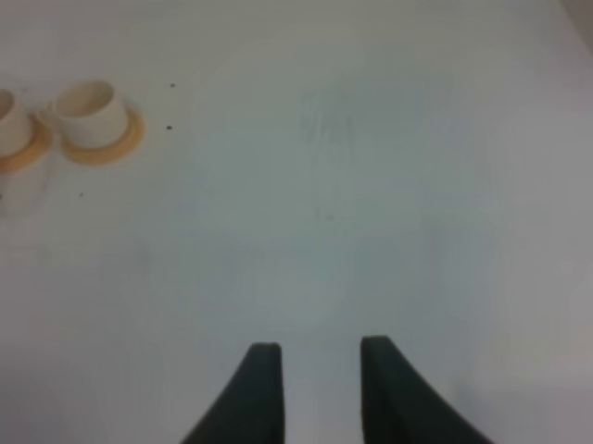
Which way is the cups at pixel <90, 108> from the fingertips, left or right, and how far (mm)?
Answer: 174 left
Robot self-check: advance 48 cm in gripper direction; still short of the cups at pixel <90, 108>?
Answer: no
